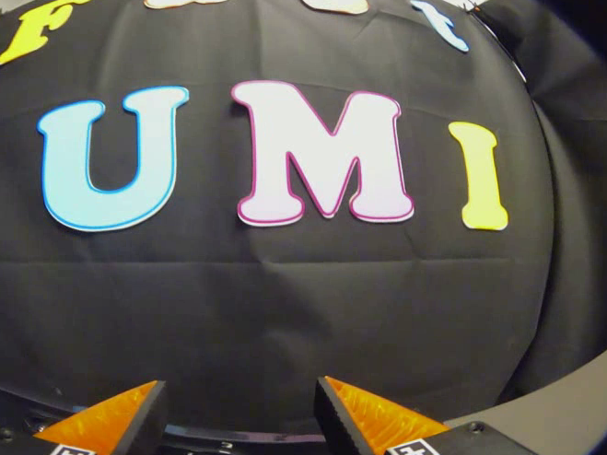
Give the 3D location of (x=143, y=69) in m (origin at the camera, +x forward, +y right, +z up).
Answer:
(0.474, -0.298, 0.388)

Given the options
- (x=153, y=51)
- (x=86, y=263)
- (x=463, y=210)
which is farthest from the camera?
(x=463, y=210)

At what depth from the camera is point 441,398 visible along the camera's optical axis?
0.579m

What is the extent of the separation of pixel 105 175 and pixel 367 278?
52.8 centimetres

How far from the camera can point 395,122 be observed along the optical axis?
59.1cm

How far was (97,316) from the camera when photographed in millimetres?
429

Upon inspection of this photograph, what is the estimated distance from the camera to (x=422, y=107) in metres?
0.613

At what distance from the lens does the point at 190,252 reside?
48.1 centimetres

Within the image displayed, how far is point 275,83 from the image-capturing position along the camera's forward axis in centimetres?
53.6

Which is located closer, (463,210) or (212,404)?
(212,404)

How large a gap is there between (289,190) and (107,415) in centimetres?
48.0

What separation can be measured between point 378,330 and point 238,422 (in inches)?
14.01

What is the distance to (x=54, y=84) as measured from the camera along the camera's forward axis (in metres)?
0.419

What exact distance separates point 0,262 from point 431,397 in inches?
40.79

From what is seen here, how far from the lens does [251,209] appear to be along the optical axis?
1.674ft

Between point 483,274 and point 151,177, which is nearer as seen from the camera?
point 151,177

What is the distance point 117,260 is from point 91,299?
0.103m

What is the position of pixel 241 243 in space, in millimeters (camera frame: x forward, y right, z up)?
(503, -104, -31)

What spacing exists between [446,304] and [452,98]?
0.571 metres

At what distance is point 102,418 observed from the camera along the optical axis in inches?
2.96

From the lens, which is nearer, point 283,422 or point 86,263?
point 86,263

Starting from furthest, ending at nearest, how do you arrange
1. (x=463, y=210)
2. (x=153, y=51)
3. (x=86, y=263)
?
(x=463, y=210), (x=153, y=51), (x=86, y=263)

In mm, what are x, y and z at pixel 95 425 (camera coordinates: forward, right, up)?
(68, -75, -85)
